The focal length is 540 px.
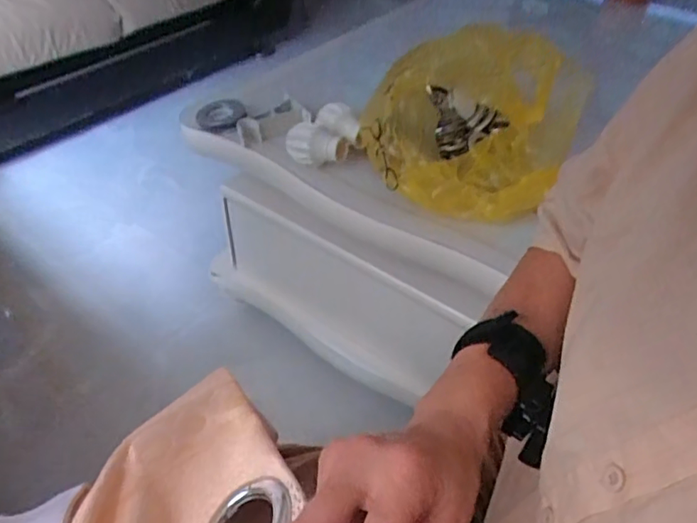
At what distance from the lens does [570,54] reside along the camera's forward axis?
68.5 centimetres

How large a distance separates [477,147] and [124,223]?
3.371 feet

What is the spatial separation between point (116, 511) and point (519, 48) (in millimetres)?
641

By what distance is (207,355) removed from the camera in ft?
3.562

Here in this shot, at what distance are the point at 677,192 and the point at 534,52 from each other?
48.3 cm

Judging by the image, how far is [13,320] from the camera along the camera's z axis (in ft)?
4.906

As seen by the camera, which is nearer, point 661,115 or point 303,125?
point 661,115

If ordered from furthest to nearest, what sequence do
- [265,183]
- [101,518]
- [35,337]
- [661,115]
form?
[35,337], [265,183], [101,518], [661,115]

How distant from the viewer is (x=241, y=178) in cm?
91.1

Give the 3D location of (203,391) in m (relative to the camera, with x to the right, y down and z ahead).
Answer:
(-0.103, 0.092, 0.384)

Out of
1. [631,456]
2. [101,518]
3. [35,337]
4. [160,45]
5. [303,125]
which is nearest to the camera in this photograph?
[631,456]

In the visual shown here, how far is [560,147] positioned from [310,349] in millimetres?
546

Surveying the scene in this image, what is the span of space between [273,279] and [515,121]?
19.86 inches

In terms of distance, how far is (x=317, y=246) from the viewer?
2.832 feet

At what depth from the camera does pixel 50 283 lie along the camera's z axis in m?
1.405

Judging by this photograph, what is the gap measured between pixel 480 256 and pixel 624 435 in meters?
0.417

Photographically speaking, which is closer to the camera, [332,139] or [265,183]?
[332,139]

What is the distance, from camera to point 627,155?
30.0 cm

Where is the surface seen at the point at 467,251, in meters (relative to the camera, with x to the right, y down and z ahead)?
(0.142, -0.012, 0.646)

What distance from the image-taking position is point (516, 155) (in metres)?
0.704

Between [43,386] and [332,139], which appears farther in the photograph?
[43,386]

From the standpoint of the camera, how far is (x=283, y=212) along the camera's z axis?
863 mm

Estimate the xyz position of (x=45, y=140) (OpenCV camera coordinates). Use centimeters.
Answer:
(-90.1, -36.1, 161.4)
